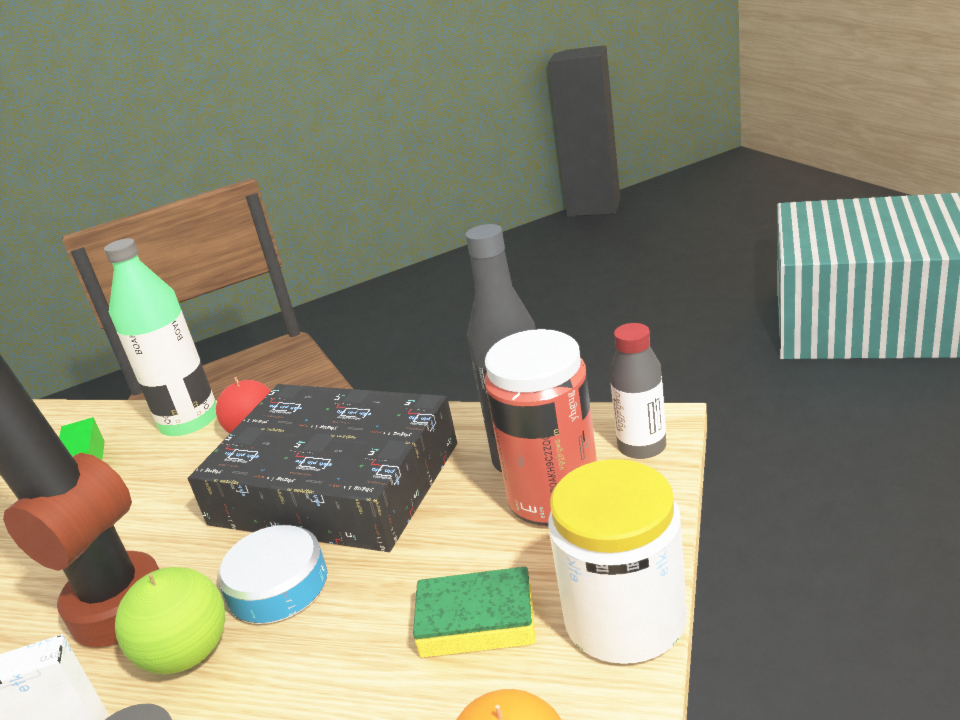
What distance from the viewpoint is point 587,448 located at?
2.410 ft

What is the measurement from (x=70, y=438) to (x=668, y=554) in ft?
2.197

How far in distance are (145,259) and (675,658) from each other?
64.46 inches

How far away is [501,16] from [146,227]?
190.0cm

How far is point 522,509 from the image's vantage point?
75.8 cm

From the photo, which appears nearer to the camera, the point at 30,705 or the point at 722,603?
the point at 30,705

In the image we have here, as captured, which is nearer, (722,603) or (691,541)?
(691,541)

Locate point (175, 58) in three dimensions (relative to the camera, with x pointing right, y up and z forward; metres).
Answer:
(-0.979, 0.969, 2.892)

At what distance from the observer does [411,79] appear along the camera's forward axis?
3276 millimetres

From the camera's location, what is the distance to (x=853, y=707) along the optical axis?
1591 millimetres

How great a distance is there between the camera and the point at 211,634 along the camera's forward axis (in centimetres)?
67.2

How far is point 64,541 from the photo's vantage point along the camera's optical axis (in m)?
0.665

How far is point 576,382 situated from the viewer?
2.301 ft

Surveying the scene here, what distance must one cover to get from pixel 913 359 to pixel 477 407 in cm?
193.3

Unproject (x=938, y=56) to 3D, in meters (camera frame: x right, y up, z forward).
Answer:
(1.556, 1.030, 3.053)

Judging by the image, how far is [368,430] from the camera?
0.829 meters

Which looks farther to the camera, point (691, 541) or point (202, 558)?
point (202, 558)
